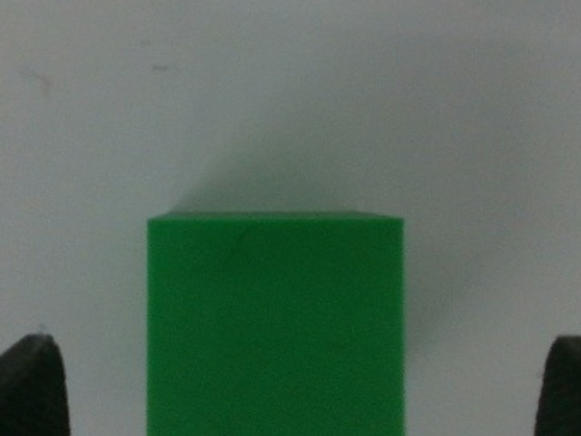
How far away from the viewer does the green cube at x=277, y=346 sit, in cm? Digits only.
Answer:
14.6
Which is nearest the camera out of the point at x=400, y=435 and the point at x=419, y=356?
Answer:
point at x=400, y=435
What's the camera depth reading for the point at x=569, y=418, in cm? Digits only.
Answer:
11.0
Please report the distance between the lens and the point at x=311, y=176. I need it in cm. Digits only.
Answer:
19.4
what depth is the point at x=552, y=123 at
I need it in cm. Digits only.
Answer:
20.1
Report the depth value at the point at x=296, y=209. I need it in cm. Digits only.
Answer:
19.5
